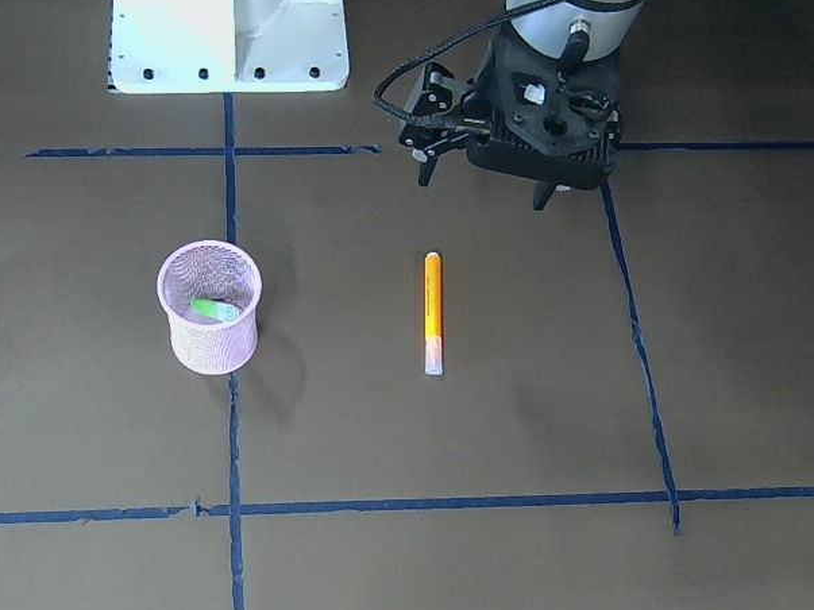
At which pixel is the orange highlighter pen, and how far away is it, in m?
(433, 263), 0.941 m
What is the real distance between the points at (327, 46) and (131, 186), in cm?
28.0
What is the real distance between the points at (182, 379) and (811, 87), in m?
0.797
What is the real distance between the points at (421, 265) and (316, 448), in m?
0.228
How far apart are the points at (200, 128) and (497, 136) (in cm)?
53.0
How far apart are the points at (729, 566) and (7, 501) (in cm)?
64.6
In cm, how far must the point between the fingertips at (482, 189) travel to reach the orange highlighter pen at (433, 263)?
22.0
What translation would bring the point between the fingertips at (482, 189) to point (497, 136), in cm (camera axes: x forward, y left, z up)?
-17.7, 2.6, -0.9
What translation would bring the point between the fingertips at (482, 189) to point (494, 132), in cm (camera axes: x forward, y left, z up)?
-17.7, 2.8, -0.7
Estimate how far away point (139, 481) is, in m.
0.839
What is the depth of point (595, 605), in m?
0.812
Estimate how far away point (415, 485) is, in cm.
84.8
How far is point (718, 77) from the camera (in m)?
1.069
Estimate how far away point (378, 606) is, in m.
0.805
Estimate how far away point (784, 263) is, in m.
0.968
